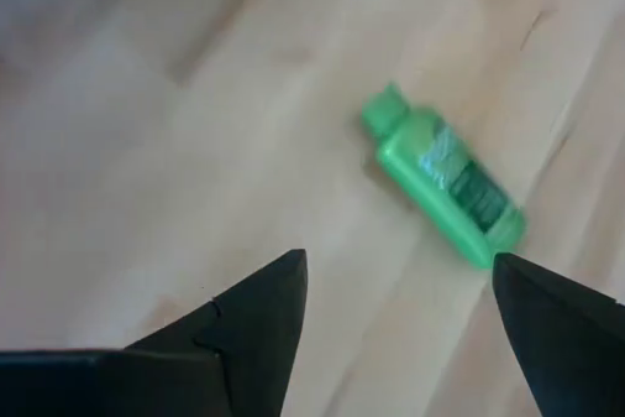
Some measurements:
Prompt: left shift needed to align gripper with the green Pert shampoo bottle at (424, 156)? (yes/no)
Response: no

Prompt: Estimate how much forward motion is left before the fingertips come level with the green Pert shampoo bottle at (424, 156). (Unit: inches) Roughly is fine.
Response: 3 in

